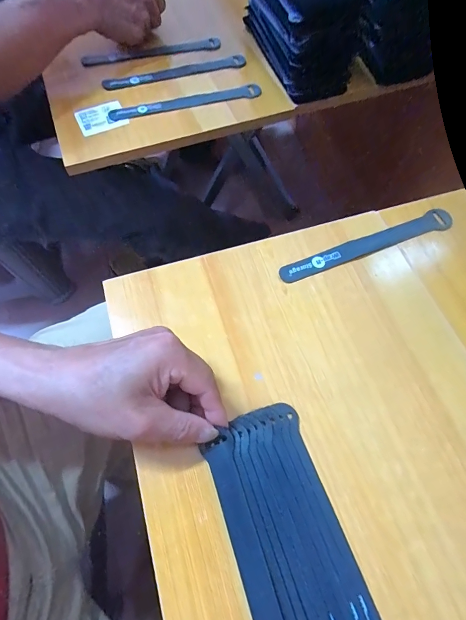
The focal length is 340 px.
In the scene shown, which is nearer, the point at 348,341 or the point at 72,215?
the point at 348,341

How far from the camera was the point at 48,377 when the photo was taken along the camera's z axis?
22.2cm

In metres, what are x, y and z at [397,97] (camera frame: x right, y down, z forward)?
(0.235, -0.305, 0.489)

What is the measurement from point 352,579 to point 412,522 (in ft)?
0.216

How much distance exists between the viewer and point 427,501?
0.269 metres

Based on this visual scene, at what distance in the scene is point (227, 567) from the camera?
24.3 cm

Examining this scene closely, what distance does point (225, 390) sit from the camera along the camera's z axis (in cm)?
29.4

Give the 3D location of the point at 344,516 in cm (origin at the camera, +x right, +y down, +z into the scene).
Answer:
(8.5, 15.8, 26.2)

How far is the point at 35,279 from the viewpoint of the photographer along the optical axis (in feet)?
2.630

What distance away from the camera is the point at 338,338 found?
1.068 ft

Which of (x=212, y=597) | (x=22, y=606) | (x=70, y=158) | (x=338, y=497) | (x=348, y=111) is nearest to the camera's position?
(x=212, y=597)

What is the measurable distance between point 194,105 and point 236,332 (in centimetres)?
33.4

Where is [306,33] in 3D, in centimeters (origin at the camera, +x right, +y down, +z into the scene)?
(8.5, -31.8, 39.2)

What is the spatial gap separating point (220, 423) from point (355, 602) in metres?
0.145

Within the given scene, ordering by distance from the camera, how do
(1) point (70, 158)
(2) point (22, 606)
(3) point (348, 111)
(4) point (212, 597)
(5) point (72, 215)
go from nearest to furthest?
(4) point (212, 597), (2) point (22, 606), (1) point (70, 158), (3) point (348, 111), (5) point (72, 215)

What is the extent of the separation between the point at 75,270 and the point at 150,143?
0.490 metres

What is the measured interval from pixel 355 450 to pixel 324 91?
44.7cm

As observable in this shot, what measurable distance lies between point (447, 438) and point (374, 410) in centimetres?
6.1

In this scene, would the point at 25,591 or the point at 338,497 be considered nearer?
the point at 338,497

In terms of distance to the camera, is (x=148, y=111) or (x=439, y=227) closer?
(x=439, y=227)

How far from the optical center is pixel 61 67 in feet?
1.573

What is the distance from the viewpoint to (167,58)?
0.505m

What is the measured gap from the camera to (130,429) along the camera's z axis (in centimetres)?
22.4
